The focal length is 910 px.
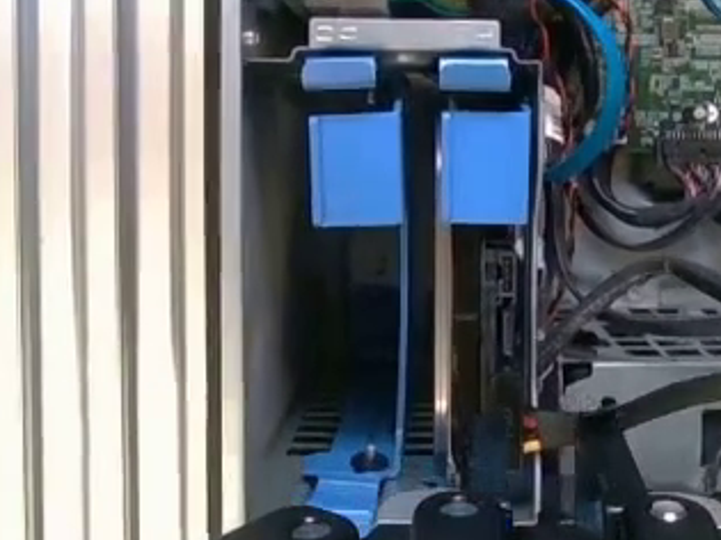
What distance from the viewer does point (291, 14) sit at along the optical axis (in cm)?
22.8

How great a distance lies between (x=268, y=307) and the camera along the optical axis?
25.7cm

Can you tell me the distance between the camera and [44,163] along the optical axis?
1.215ft

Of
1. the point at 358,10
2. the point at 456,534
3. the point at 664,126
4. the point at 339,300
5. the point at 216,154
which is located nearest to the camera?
the point at 456,534

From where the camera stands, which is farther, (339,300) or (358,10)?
(339,300)

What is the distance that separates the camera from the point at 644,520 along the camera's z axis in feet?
0.354

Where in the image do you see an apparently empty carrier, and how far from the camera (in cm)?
(358, 165), 21.1 cm

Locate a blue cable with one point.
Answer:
(614,78)

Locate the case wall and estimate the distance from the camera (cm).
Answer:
(225,197), 20.3 cm

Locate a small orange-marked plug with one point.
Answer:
(532,433)

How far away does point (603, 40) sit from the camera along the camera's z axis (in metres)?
0.231

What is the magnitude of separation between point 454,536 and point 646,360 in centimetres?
18.6

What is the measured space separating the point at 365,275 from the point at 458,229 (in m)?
0.143

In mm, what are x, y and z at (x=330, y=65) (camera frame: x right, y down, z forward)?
(-7, -46, 204)

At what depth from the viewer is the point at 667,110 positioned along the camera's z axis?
0.334 meters

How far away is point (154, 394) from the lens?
0.381m

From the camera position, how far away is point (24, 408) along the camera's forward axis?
0.385m

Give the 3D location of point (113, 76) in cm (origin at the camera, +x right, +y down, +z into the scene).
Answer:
(-9.7, -7.7, 36.5)

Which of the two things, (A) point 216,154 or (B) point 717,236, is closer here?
(A) point 216,154

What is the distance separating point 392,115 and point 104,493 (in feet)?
0.800

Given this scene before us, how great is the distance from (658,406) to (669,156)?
11.1cm

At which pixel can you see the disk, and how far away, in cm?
[486,175], 20.9 cm
